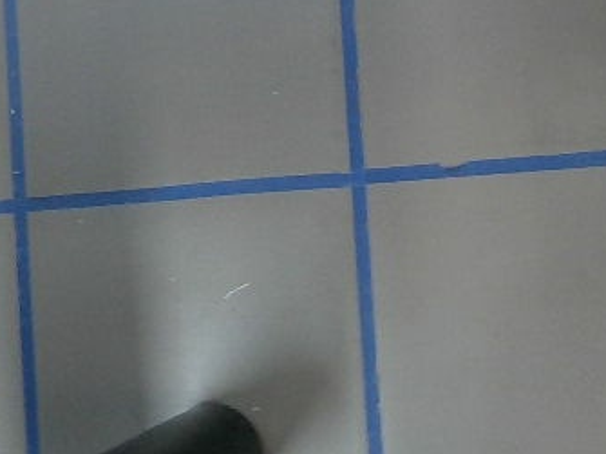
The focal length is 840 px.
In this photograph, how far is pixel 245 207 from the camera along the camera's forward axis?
0.56 metres

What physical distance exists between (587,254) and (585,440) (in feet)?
0.38

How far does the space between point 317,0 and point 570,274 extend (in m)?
0.24

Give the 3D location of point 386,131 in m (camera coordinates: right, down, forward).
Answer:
(0.054, -0.063, 0.543)

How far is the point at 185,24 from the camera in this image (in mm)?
573

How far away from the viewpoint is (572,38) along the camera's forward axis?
51.7cm

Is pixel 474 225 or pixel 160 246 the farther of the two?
pixel 160 246

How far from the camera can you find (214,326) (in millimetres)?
568

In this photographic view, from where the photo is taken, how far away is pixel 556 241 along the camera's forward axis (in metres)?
0.52

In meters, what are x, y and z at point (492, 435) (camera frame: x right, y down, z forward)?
(0.121, 0.132, 0.527)

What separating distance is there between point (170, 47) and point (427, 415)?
300mm

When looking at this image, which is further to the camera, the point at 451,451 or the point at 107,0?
the point at 107,0

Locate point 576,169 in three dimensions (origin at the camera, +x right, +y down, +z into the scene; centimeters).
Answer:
(17.2, -3.6, 51.7)

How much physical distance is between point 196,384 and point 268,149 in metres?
0.17

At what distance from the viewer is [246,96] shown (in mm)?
563

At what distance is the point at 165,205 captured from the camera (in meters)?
0.58

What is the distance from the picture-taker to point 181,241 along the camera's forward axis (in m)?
0.57

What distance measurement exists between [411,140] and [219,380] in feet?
0.67

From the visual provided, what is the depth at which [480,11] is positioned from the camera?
1.739 ft

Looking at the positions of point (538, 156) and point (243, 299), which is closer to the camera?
point (538, 156)

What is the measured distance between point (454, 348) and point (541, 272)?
0.241 ft
